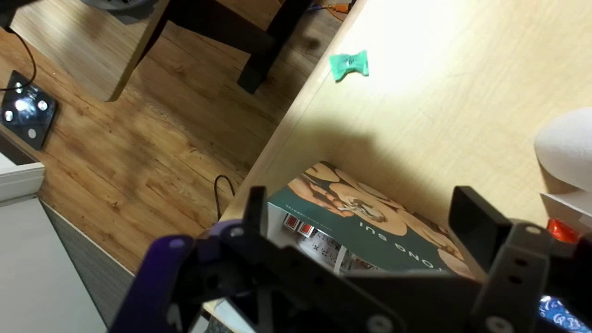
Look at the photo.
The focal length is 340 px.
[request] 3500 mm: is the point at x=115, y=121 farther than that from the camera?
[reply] No.
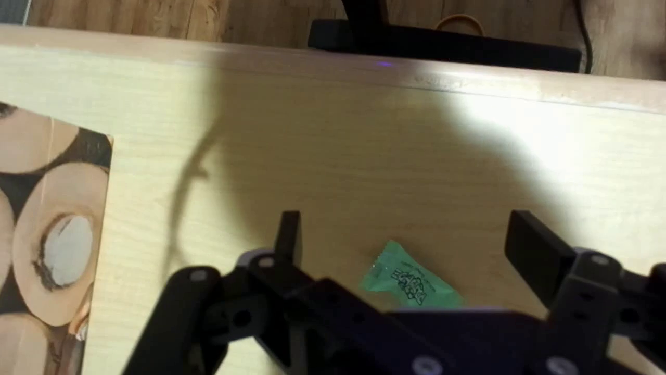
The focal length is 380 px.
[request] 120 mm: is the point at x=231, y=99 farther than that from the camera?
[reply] Yes.
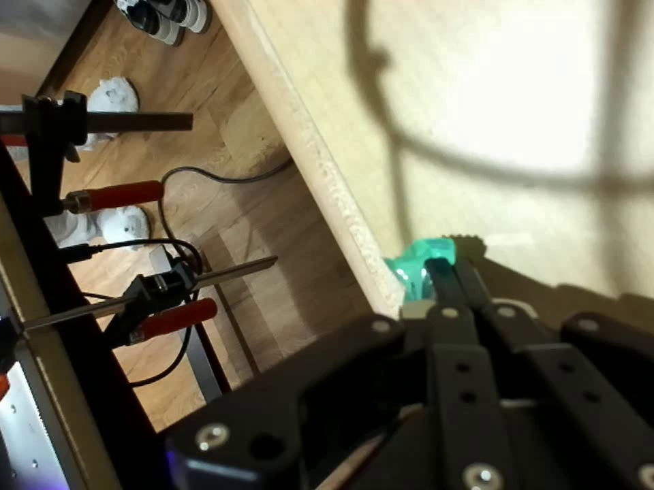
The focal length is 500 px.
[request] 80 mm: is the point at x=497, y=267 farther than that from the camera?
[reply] Yes.
